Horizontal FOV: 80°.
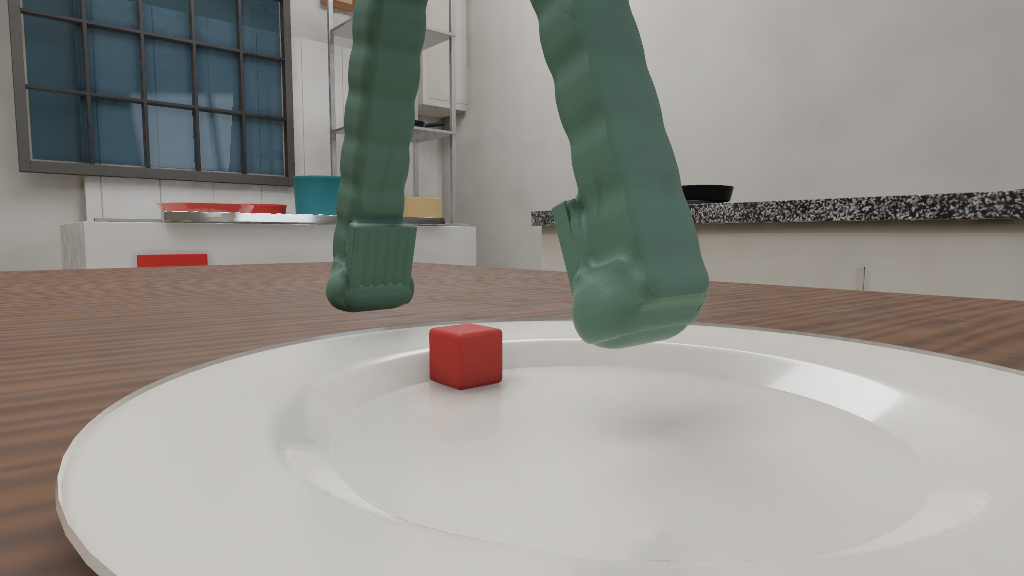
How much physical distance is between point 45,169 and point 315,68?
4.801 feet

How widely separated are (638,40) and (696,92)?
8.933ft

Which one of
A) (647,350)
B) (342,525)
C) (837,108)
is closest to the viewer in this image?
(342,525)

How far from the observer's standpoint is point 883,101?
2124 mm

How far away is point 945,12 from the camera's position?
1.975 metres

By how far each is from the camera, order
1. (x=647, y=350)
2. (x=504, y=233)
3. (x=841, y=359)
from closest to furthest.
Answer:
(x=841, y=359), (x=647, y=350), (x=504, y=233)

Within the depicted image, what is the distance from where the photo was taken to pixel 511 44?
3570 millimetres

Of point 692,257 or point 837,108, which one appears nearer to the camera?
point 692,257

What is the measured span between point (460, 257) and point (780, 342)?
2459mm

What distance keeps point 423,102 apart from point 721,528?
3.833 meters

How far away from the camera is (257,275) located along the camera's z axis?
0.922 m

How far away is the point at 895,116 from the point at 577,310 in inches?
94.92

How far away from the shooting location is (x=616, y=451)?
0.158 m

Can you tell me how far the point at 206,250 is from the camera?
2.008 m

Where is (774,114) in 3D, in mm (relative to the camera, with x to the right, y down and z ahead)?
(1043, -689, 2417)

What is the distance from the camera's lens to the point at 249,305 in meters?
0.529

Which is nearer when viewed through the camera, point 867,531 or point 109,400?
point 867,531

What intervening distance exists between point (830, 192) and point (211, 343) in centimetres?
239.3

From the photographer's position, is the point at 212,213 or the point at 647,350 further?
the point at 212,213

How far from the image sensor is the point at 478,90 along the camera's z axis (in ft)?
12.557

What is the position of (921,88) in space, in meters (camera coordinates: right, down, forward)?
(1.371, -0.668, 2.037)

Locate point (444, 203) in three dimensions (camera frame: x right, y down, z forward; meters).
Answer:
(-0.464, -0.580, 4.178)

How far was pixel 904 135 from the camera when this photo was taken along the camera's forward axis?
6.829ft
